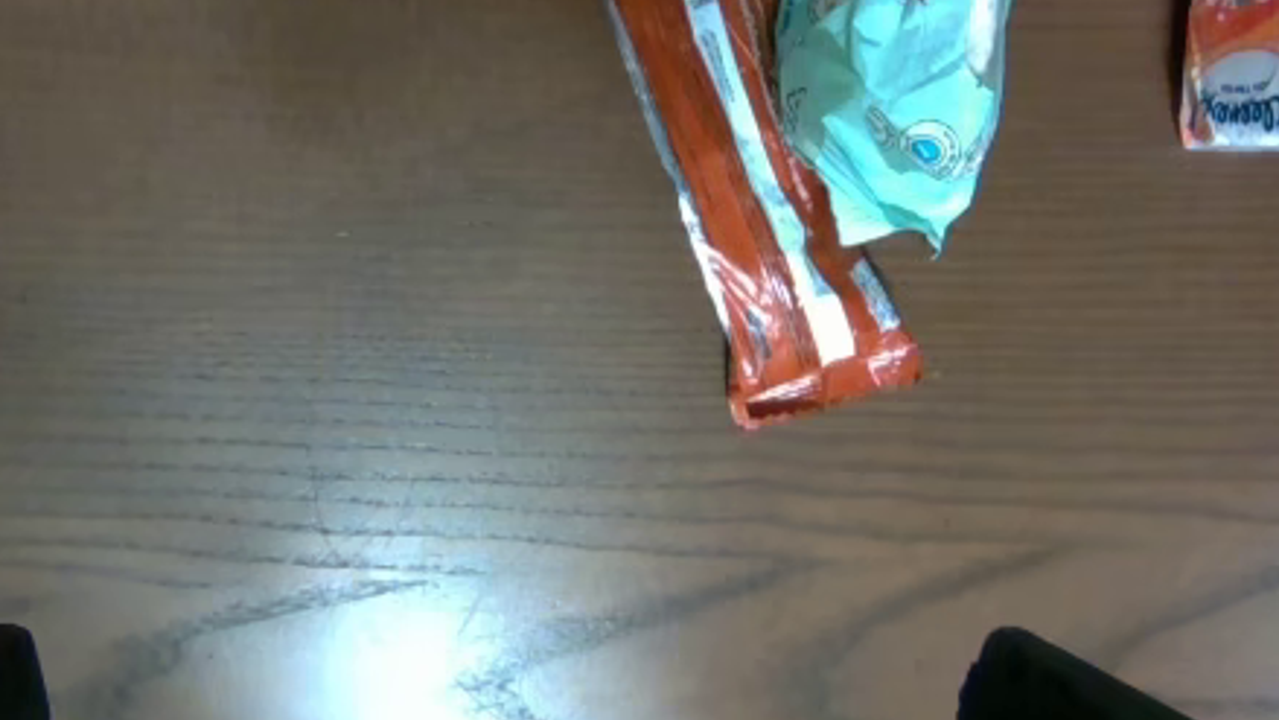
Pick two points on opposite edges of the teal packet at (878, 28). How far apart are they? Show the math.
Real span: about 5.3 cm
Edge pixels: (780, 22), (1003, 36)
Span in pixels = sqrt((1003 - 780)^2 + (36 - 22)^2) = 223 px
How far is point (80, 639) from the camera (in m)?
0.26
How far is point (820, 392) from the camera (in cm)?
25.3
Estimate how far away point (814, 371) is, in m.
0.25
